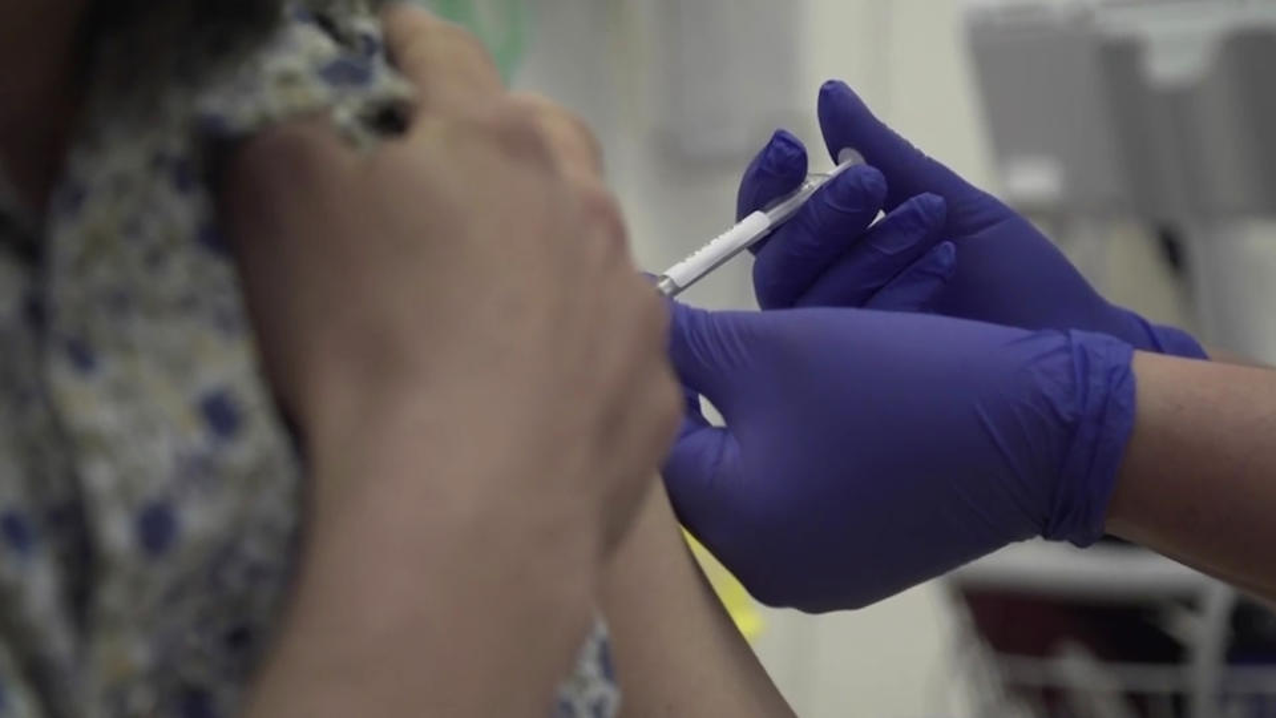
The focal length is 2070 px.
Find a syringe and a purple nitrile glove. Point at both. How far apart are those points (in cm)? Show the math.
Syringe: at (748, 232), depth ≈ 78.8 cm
Purple nitrile glove: at (888, 444), depth ≈ 73.0 cm
Gap across the image ≈ 9.1 cm
Depth gap = 78.8 - 73.0 = 5.8 cm
Distance = √(gap across the image² + depth gap²) = √(9.1² + 5.8²) = 10.8 cm
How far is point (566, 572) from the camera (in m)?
0.510
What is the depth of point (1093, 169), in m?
1.103
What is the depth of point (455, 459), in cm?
50.1
